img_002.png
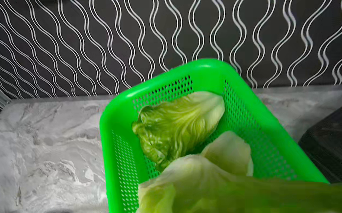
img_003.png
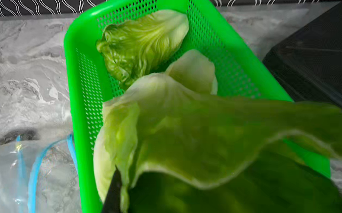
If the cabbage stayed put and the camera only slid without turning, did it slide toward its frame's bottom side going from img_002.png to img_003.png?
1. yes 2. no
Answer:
1.
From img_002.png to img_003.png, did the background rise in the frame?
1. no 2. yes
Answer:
2.
